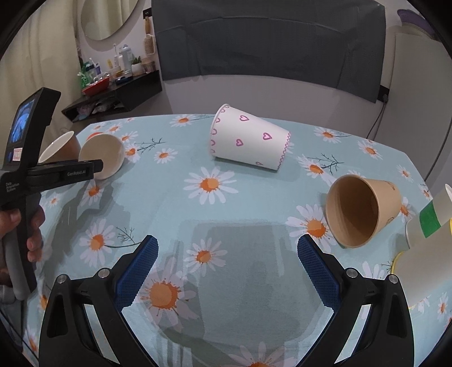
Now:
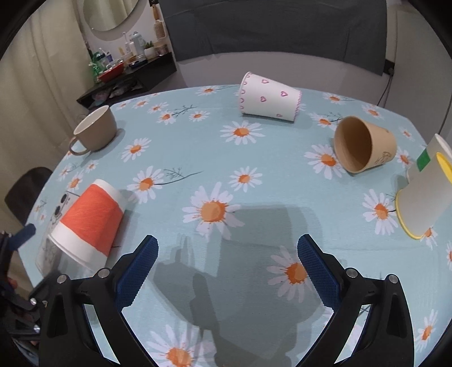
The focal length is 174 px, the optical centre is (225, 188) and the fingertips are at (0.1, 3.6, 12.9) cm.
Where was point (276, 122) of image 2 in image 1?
[256, 171]
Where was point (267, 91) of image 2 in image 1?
[246, 131]
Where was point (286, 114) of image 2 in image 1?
[268, 162]
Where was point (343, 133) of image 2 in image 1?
[339, 194]
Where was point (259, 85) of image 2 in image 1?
[236, 123]
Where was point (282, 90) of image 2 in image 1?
[265, 131]
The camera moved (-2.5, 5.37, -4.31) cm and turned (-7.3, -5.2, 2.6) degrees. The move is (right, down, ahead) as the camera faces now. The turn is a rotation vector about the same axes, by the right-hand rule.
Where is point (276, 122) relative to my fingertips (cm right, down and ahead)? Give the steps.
In image 1: (256, 171)
Lens distortion: too large to triangulate
Depth by eye ~ 25.8 cm
Right of the camera ~ 8.4 cm
Down from the camera ~ -10.5 cm
Offset = (right, down, depth) - fingertips = (8.4, -10.5, 25.8) - (0.1, 3.6, 12.9) = (8.3, -14.1, 12.9) cm
Between the fingers? no
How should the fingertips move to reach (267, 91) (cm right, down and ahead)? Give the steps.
In image 1: (246, 131)
Lens distortion: too large to triangulate
Depth by eye ~ 22.1 cm
Right of the camera ~ 6.3 cm
Down from the camera ~ -14.2 cm
Offset = (right, down, depth) - fingertips = (6.3, -14.2, 22.1) - (0.1, 3.6, 12.9) = (6.2, -17.8, 9.2) cm
Between the fingers? no
